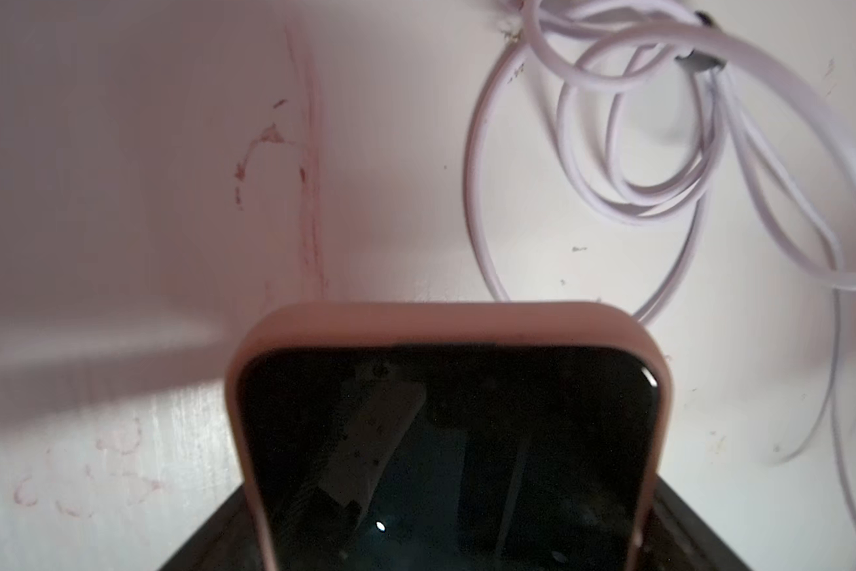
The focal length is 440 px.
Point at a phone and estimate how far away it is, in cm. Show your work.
Location: (451, 437)
Edge pixels: (243, 471), (654, 471)
Span in the image = 654 - 243 = 411 px
Actual span ≈ 7.7 cm
Depth = focal length · actual span / span in the image = 440 · 7.7 / 411 = 8.2 cm
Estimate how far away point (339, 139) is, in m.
0.119
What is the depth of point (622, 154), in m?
0.162
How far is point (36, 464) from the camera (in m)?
0.105
